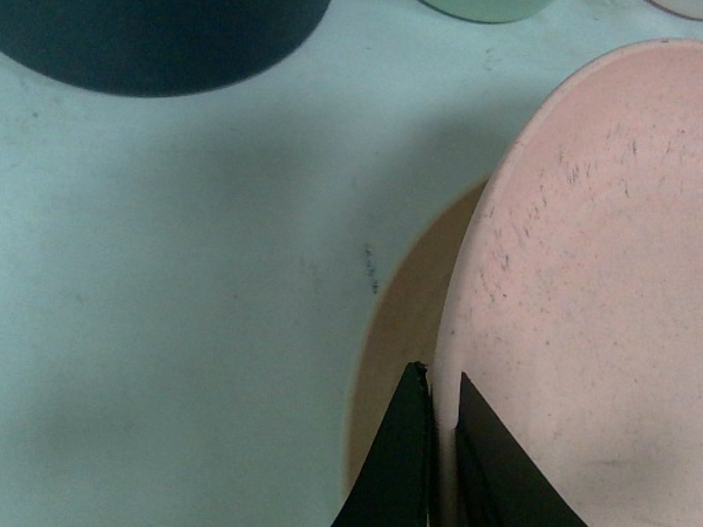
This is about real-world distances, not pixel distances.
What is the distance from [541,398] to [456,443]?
0.05m

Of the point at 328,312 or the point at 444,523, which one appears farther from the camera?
the point at 328,312

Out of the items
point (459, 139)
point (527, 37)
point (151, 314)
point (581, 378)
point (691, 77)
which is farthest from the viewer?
point (527, 37)

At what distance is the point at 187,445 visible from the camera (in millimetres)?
167

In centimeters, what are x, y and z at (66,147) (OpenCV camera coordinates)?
(-10.3, -4.2, 20.0)

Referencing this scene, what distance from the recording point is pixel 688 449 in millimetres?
137

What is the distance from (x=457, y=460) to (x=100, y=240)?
0.15 m

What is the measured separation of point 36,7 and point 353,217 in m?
0.12

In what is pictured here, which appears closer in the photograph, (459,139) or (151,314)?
(151,314)

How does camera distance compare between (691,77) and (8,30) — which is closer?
(691,77)

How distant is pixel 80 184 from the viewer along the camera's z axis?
0.641ft

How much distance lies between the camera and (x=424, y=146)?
0.22 m

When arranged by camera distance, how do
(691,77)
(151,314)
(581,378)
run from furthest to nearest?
(151,314) > (691,77) > (581,378)

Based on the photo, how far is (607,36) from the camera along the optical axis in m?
0.27

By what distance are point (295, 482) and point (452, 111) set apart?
15.9cm

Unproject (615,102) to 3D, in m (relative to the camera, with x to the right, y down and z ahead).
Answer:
(0.072, -0.044, 0.146)

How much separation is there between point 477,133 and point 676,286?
0.354ft

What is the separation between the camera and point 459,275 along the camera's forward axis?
9.1 cm

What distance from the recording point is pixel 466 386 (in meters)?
0.09

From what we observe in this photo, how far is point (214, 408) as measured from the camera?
172 millimetres

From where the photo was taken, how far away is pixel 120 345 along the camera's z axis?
0.17 m

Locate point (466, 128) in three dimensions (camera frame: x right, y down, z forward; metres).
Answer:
(0.049, -0.058, 0.231)

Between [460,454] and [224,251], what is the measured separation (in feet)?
0.43
